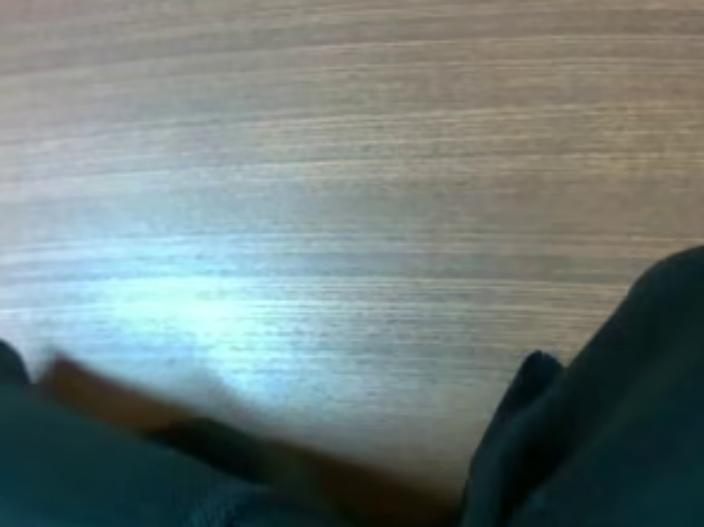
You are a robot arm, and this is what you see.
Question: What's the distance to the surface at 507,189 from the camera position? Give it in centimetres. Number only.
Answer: 39.4

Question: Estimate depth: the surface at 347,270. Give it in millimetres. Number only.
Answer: 417

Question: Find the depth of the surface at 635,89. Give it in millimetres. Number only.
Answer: 381

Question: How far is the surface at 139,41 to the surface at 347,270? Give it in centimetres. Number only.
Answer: 20.8

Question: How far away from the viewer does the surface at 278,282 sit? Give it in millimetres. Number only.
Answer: 431

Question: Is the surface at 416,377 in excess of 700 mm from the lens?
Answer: No.

